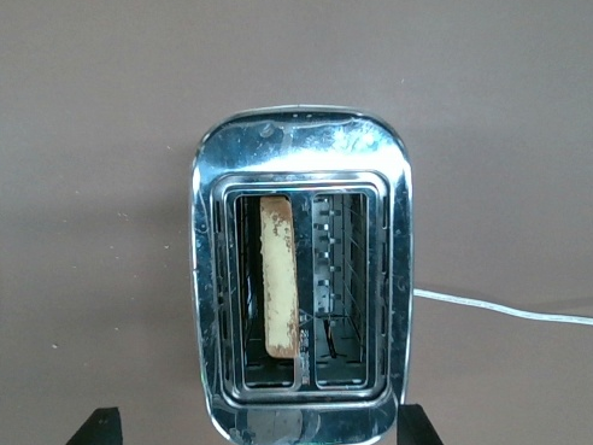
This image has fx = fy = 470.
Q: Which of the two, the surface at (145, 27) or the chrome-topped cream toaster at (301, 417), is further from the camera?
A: The surface at (145, 27).
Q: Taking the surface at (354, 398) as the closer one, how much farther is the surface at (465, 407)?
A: 19.0cm.
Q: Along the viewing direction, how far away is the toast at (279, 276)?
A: 30.4cm.
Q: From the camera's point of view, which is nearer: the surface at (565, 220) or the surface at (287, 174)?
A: The surface at (287, 174).
